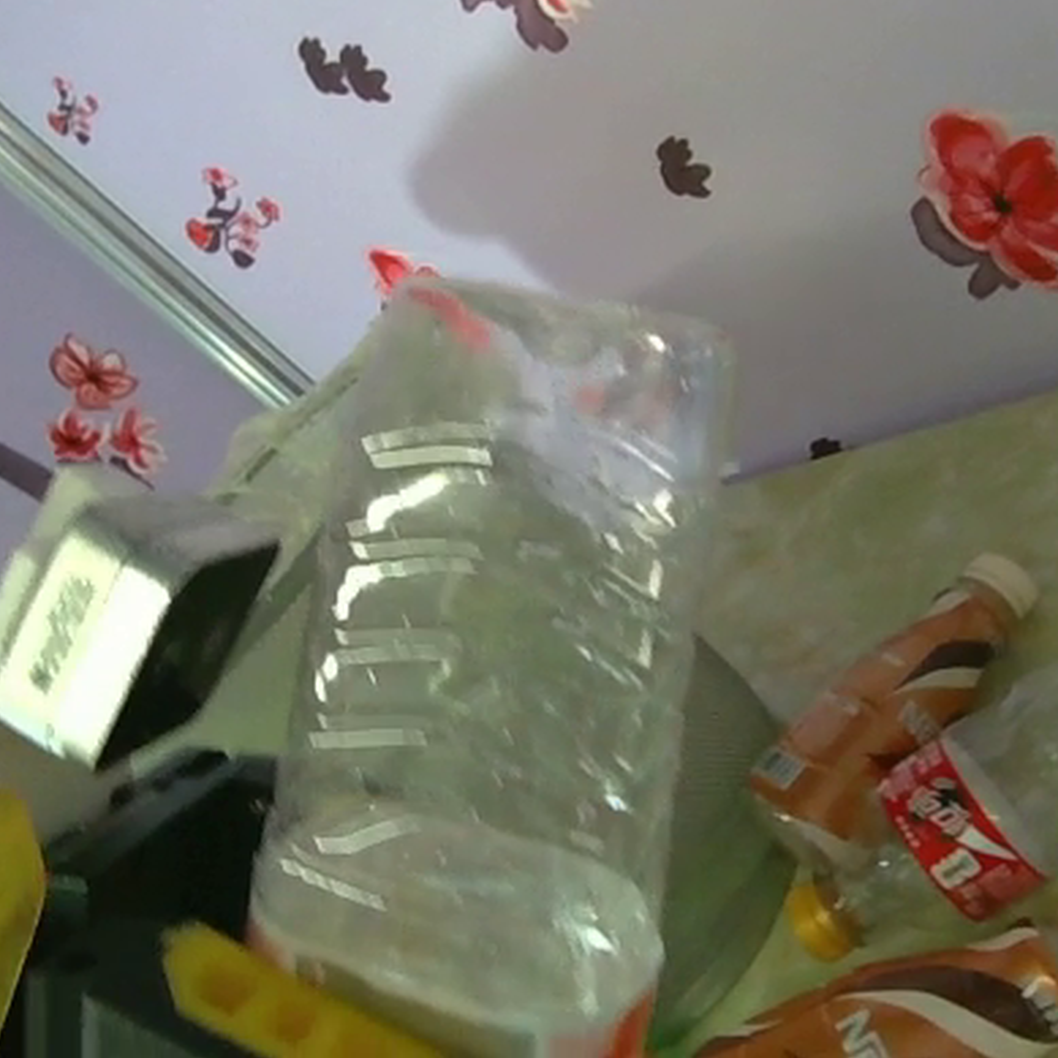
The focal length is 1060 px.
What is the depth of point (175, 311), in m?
0.910
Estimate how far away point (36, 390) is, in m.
0.839
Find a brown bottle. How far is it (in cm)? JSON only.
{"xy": [909, 686], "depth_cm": 45.8}
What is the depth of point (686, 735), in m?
0.485
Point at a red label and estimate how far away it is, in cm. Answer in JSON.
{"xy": [964, 855], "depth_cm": 37.8}
